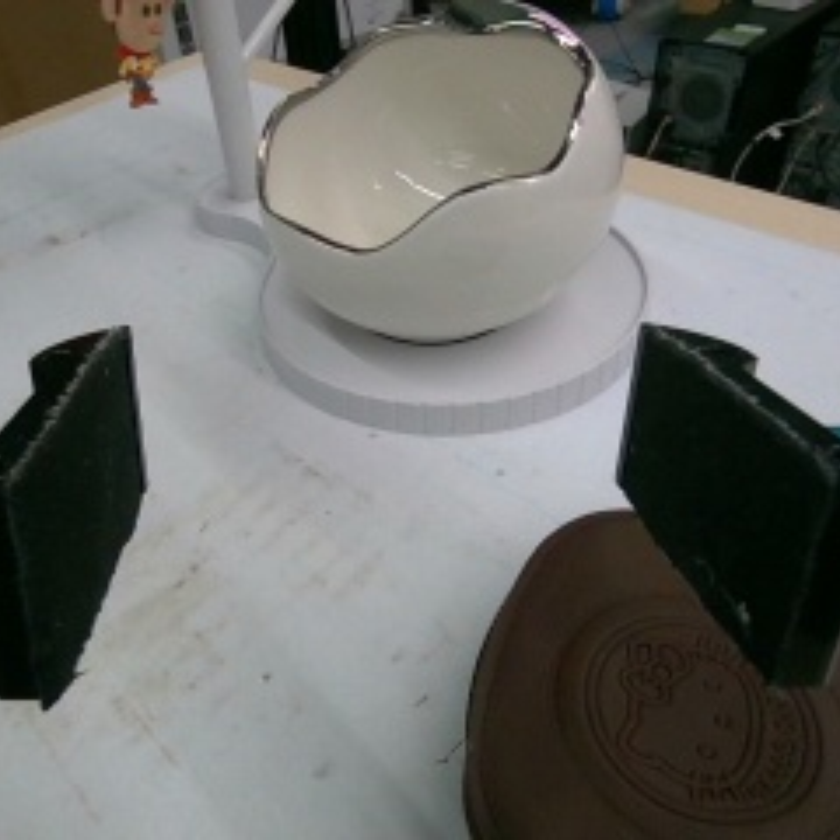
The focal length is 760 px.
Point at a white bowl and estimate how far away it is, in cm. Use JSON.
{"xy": [442, 155], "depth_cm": 32.4}
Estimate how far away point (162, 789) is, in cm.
19.7
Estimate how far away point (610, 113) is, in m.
0.247
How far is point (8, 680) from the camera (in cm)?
7.6
